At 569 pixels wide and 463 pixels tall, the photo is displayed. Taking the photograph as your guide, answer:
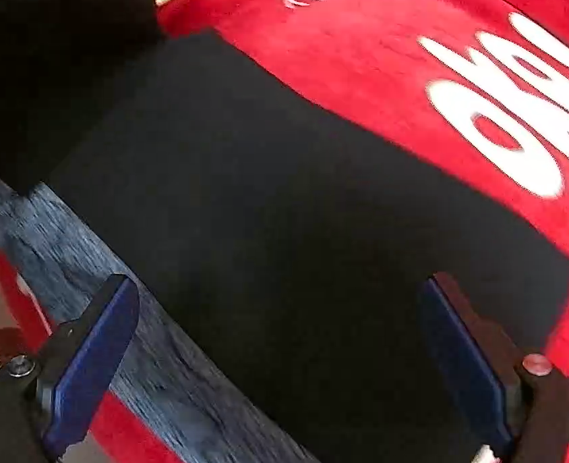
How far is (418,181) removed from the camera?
0.706ft

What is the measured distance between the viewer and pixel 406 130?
266 millimetres

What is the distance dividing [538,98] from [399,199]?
0.691ft

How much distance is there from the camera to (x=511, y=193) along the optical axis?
24.1cm

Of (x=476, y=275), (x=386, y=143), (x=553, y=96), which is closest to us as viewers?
(x=476, y=275)

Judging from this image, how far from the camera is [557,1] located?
30.6 centimetres

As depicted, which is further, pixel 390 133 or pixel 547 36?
pixel 547 36

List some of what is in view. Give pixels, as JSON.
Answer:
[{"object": "blue-grey garment", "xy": [178, 383]}, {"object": "black pants", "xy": [286, 216]}]

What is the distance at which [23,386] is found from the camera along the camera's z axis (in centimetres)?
6.6

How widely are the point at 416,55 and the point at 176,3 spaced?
238 mm

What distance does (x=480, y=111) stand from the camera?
0.283 m

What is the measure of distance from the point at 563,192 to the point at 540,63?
174 millimetres

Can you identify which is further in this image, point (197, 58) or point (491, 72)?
point (491, 72)

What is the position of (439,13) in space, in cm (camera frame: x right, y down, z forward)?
(16.6, -22.2, 37.2)

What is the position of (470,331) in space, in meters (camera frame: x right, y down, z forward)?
(0.042, 0.024, 0.087)

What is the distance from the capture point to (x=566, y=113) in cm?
29.3

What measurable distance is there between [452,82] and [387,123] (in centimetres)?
8.5

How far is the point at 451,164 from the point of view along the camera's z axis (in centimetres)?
25.2
